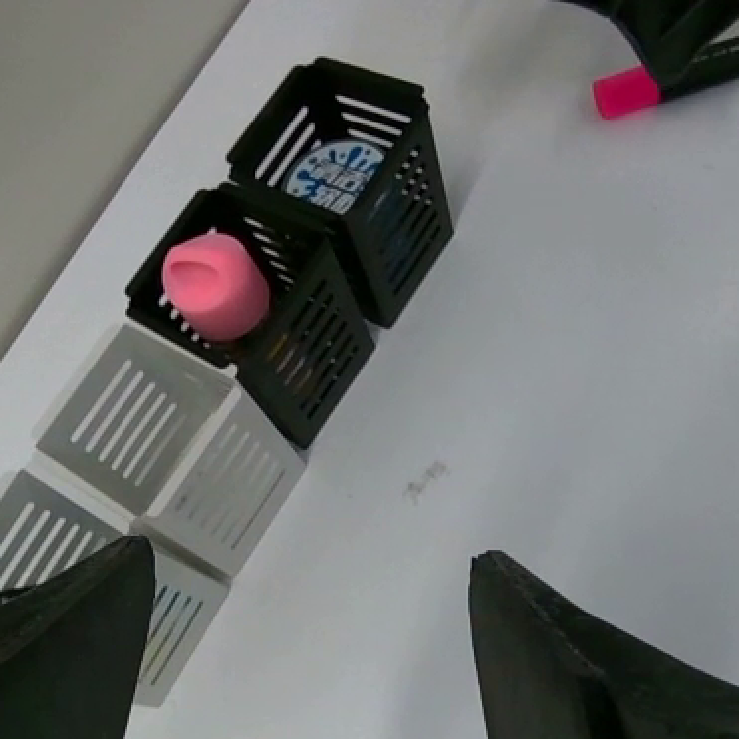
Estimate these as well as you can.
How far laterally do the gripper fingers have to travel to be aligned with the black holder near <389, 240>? 30 mm right
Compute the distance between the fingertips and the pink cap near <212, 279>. About 229 mm
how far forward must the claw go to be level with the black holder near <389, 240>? About 277 mm
